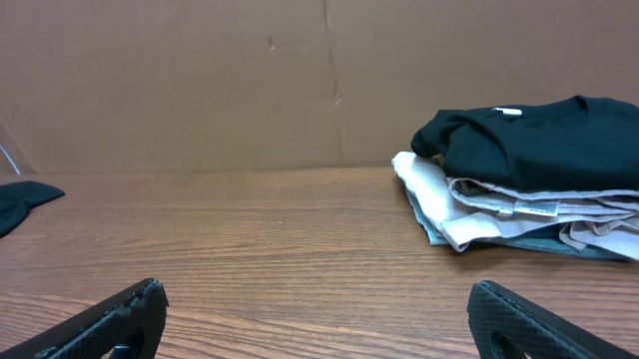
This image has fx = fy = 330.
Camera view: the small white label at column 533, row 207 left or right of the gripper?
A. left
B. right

B

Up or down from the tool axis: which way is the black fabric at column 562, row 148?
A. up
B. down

B

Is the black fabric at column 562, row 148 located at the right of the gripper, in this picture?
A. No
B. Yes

B

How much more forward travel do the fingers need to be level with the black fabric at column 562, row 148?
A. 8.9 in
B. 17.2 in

A

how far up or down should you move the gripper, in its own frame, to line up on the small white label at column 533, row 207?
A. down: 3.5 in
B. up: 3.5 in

A

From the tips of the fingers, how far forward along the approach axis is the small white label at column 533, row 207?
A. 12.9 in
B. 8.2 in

B

